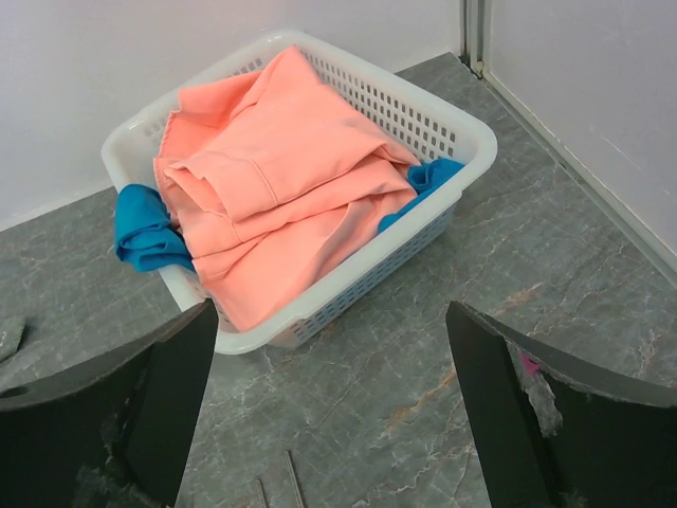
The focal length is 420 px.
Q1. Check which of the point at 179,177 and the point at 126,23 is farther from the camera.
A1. The point at 126,23

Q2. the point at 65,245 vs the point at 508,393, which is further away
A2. The point at 65,245

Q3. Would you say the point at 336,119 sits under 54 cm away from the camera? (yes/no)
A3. Yes

